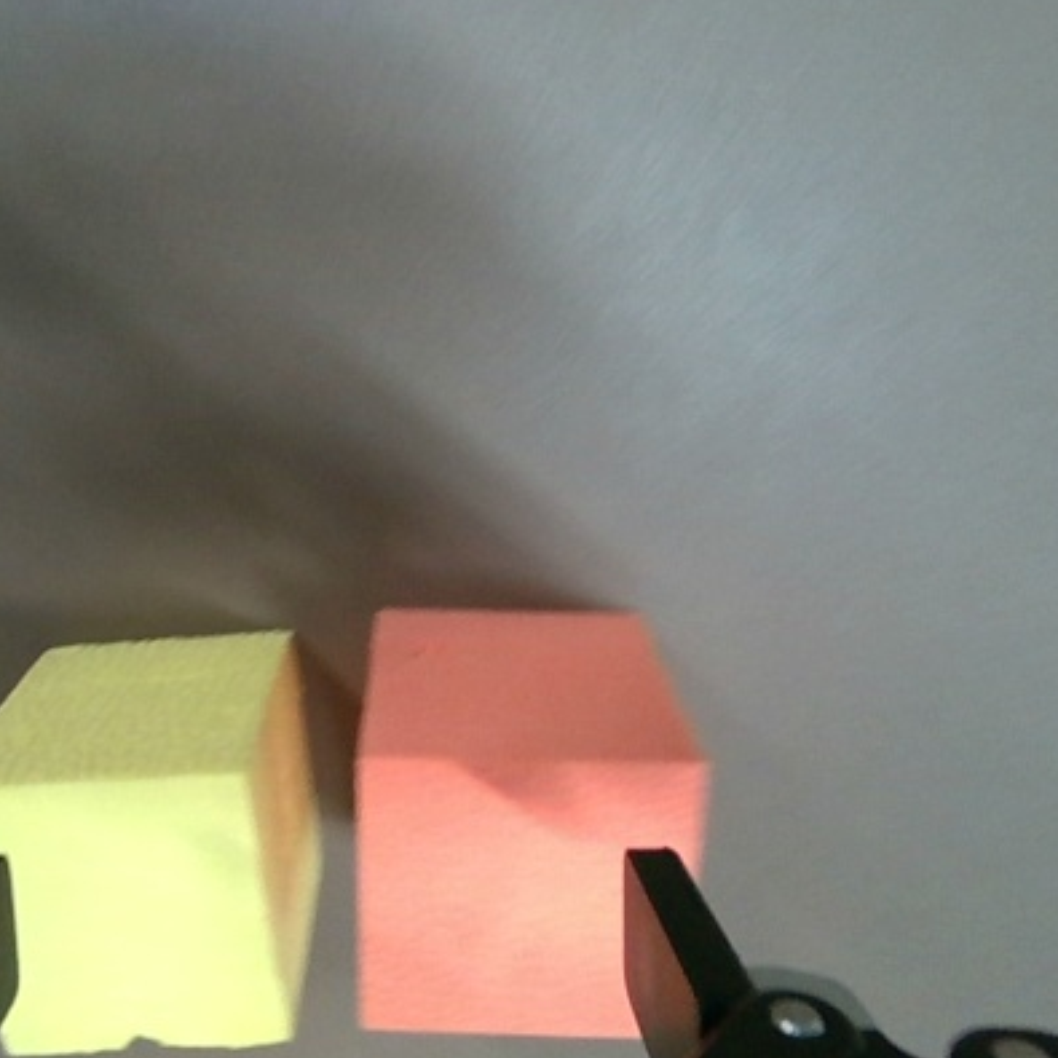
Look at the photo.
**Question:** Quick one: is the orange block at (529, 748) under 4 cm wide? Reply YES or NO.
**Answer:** NO

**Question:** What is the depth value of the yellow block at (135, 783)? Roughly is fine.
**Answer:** 18 cm

